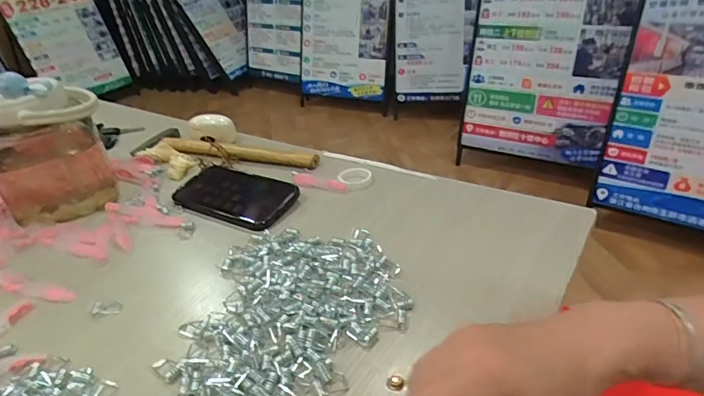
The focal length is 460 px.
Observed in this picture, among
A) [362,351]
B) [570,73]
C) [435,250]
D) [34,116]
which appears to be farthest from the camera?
[570,73]

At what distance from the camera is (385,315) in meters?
0.360

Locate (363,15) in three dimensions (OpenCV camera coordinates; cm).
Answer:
(6.4, -103.3, 261.5)

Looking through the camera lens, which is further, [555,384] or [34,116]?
[34,116]

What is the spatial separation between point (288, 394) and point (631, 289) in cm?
159.6

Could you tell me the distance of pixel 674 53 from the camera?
4.826 ft

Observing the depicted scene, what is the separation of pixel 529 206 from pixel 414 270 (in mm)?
163

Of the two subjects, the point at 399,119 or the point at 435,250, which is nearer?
the point at 435,250

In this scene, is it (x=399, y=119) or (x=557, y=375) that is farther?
(x=399, y=119)

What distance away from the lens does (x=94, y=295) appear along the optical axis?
0.422 m

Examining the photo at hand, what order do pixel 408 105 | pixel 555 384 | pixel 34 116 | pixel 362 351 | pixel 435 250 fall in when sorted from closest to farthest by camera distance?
1. pixel 555 384
2. pixel 362 351
3. pixel 435 250
4. pixel 34 116
5. pixel 408 105

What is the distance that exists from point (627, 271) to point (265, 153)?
1449 millimetres

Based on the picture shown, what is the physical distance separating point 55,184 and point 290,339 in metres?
0.459

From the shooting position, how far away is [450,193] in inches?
20.20

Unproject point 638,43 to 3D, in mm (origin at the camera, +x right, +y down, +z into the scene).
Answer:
(929, -503, 1496)

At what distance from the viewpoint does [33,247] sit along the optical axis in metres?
0.495

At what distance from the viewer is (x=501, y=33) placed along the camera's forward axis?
6.265ft

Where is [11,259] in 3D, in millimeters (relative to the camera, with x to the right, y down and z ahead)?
(-349, 63, 477)

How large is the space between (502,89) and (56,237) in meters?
1.871

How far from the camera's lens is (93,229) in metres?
0.515

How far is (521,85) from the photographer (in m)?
1.938

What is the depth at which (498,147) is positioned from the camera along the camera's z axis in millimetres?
2046

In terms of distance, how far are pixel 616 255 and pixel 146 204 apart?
5.138ft
